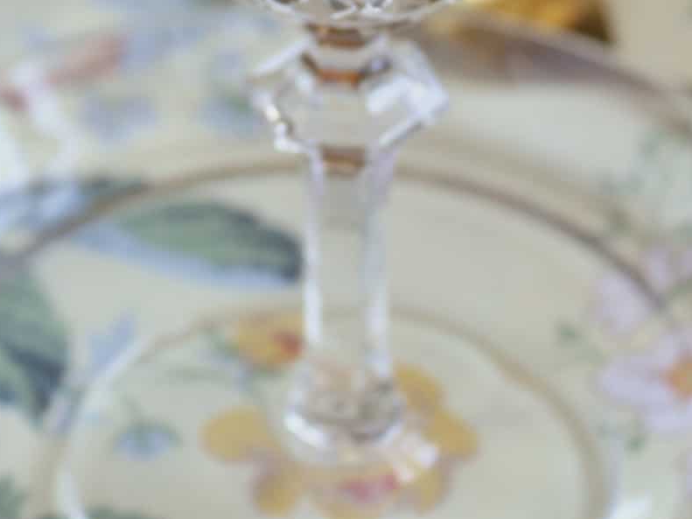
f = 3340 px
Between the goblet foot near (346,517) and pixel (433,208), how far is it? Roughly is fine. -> 3 inches.
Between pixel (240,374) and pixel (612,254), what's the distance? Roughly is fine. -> 2 inches.
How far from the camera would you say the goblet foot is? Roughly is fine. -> 16 inches.
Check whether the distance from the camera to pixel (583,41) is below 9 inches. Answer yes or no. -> No.
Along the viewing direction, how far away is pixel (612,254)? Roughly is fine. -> 18 inches.
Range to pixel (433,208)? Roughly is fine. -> 18 inches.
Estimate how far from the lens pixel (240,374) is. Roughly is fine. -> 17 inches.
